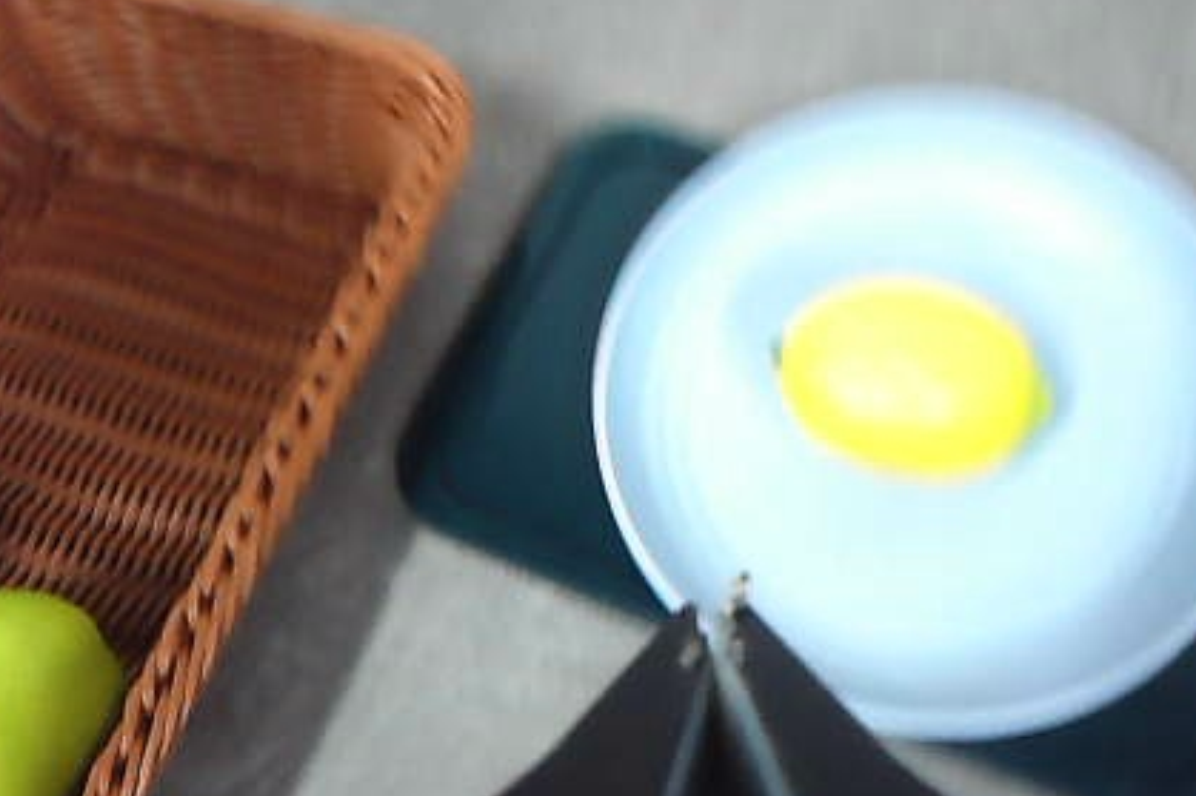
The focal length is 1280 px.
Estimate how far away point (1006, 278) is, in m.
0.41
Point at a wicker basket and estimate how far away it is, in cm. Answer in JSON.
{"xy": [104, 243], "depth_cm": 43.9}
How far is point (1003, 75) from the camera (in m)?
0.46
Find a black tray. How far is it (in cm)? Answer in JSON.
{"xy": [498, 452], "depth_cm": 40.3}
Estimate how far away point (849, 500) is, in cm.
38.5
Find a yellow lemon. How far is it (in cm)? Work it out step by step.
Position in the image: (909, 372)
Endpoints: (780, 376), (1043, 376)
Span in pixels = 1043 - 780 = 263 px
True span: about 7.2 cm
Distance = focal length * true span / span in pixels = 1280 * 7.2 / 263 = 35.0 cm
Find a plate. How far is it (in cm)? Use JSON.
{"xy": [986, 606], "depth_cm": 36.9}
